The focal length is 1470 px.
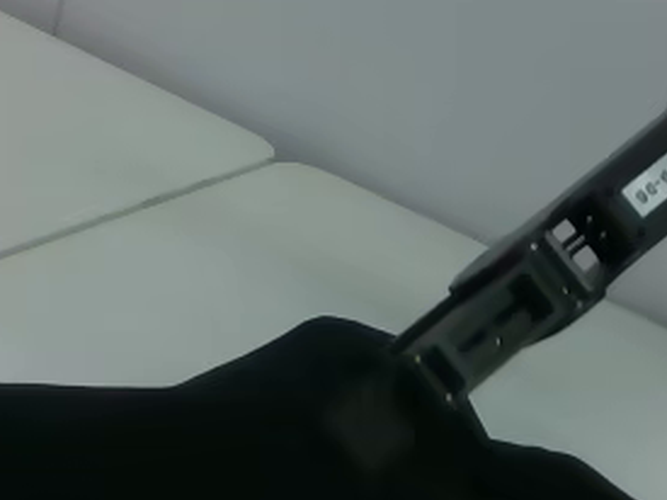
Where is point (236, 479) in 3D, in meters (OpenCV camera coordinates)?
(-0.033, 0.079, 0.502)

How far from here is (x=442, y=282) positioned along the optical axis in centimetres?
80.0

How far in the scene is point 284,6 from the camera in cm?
91.6

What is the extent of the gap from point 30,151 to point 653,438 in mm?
345

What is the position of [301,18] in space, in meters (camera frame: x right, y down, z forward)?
(-0.020, -0.141, 0.913)

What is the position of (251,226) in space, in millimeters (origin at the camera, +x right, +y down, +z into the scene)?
(-44, -12, 782)

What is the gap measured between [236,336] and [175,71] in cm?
34.5

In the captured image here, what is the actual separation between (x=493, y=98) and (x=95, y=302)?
0.333 metres

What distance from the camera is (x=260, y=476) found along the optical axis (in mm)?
508

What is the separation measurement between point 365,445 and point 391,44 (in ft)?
1.340

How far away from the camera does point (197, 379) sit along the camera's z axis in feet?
1.845

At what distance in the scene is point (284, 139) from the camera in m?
0.931

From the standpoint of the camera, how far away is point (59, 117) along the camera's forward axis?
2.733ft

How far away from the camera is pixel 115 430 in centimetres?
50.8

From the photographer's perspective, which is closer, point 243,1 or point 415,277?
point 415,277

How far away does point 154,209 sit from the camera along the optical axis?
0.757 meters

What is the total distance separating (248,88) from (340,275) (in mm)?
215

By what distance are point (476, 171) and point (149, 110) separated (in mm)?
201

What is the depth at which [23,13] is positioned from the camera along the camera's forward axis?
0.986 meters
